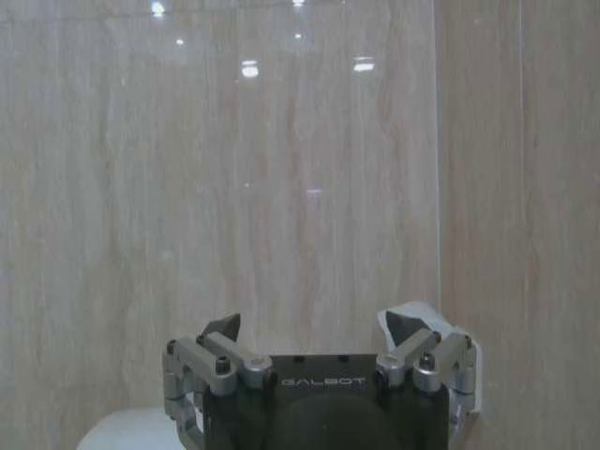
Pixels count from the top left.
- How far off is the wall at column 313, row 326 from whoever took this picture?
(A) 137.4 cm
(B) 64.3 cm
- B
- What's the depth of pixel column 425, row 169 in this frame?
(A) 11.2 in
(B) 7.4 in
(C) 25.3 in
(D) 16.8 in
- C
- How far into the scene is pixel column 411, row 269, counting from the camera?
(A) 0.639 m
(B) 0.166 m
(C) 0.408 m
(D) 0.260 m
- A
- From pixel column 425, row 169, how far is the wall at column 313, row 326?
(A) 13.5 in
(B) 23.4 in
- A
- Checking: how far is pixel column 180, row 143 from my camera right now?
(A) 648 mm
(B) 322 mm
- A
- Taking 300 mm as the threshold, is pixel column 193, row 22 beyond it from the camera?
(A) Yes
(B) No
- A
